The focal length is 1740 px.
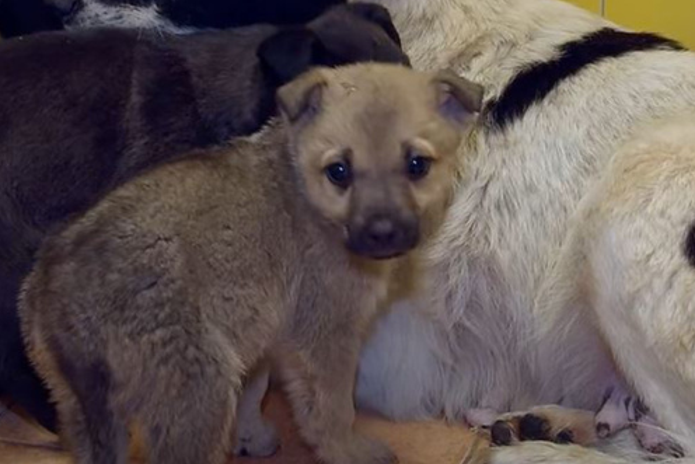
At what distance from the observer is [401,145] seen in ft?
8.30

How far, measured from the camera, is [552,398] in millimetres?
3001

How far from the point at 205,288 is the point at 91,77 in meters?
0.50

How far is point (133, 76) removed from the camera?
9.22 ft

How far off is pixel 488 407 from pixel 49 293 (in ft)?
3.02

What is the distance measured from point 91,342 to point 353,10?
0.72 m

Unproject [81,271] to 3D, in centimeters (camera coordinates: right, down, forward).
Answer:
(-36, 5, 241)

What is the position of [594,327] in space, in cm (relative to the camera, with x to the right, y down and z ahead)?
(40, 16, 282)

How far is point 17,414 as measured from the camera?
314 centimetres

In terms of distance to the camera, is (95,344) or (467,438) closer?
(95,344)

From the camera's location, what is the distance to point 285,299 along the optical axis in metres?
2.60

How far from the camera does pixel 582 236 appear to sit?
9.06 ft

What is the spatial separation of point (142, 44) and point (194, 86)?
12 centimetres

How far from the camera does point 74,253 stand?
95.7 inches

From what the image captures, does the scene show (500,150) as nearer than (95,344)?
No

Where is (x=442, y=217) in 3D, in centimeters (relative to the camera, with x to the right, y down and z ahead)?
(16, -2, 285)

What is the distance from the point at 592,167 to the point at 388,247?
49 cm

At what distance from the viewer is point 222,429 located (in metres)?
2.47

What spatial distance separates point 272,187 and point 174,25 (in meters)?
0.52

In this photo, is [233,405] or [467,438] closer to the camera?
[233,405]

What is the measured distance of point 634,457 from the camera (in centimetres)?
272
